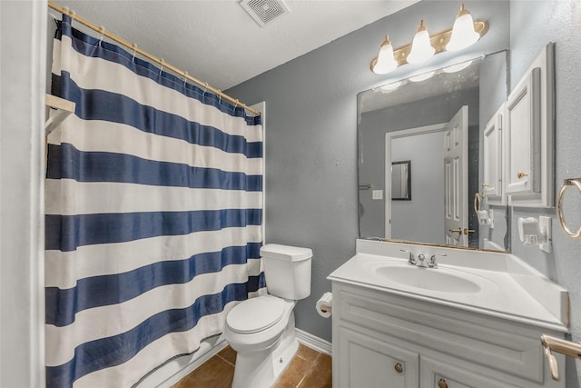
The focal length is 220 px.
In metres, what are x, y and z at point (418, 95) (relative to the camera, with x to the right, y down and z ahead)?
(0.77, -0.58, 1.32)

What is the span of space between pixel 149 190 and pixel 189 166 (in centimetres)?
29

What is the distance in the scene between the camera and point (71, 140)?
96 centimetres

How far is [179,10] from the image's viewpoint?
1.33 m

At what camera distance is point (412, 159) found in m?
1.38

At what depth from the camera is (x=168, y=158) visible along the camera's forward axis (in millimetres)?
1330

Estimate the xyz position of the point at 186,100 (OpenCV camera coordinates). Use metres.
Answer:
(-0.67, -0.61, 1.43)

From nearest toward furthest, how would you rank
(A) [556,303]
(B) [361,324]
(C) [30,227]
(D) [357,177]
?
(C) [30,227]
(A) [556,303]
(B) [361,324]
(D) [357,177]

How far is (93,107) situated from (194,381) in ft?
5.45

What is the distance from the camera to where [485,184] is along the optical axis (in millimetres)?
1136

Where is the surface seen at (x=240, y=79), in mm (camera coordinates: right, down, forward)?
(-471, -1070, 2070)

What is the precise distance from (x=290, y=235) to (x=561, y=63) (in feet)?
5.23

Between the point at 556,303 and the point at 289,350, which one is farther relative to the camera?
the point at 289,350

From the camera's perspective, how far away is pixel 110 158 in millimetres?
1085

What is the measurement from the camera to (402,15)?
4.40 feet

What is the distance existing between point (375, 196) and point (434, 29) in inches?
39.5

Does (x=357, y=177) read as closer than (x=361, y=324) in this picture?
No

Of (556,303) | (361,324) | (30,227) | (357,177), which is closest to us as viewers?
(30,227)

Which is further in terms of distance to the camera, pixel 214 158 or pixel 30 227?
pixel 214 158

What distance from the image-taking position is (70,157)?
3.11 feet

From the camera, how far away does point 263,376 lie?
4.23ft

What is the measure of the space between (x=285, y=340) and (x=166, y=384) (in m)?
0.77

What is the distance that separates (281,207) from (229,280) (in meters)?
0.70
